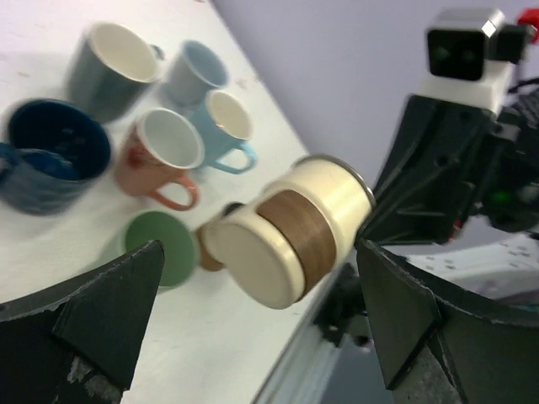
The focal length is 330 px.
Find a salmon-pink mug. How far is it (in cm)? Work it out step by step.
Location: (163, 146)
Opposite edges: (152, 197), (179, 115)
Size in the image = sqrt((179 - 152)**2 + (197 - 115)**2) = 86 px
Actual size ~ 10.8 cm
Distance from the camera = focal length * actual size / size in the image = 330 * 10.8 / 86 = 41.4 cm
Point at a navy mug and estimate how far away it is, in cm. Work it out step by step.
Location: (56, 151)
Opposite edges: (55, 100), (55, 213)
Size in the image = 213 - 100 = 113 px
Actual size ~ 11.1 cm
Distance from the camera = focal length * actual size / size in the image = 330 * 11.1 / 113 = 32.4 cm
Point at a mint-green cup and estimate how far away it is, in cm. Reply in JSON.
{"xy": [148, 225], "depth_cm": 32.7}
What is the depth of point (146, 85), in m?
0.375
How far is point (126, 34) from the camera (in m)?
0.383
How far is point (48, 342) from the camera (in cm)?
7.8
